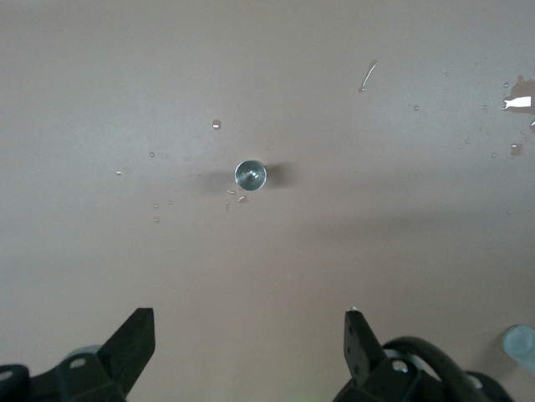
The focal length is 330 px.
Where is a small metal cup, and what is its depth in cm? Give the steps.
Position in the image: (250, 175)
Edges: (234, 175), (267, 175)
Size in the image = 267 - 234 = 33 px
Actual size ≈ 6.1 cm
Distance = focal length × actual size / size in the image = 330 × 6.1 / 33 = 61.0 cm
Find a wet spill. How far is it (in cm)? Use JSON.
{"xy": [517, 105], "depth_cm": 59.9}
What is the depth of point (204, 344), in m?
0.671
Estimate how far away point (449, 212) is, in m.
0.631
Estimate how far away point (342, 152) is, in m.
0.610
